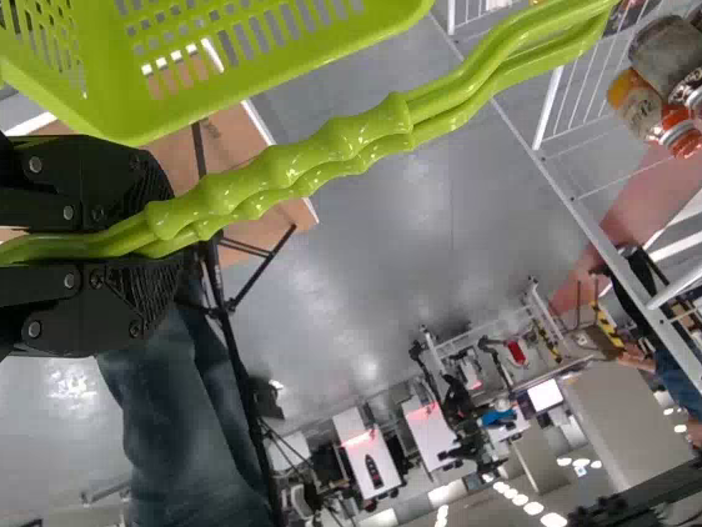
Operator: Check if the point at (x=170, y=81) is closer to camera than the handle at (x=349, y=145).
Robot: No.
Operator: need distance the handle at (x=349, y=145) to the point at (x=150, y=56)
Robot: Approximately 27.6 centimetres.
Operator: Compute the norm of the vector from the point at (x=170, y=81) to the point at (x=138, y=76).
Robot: Approximately 2.4 centimetres.
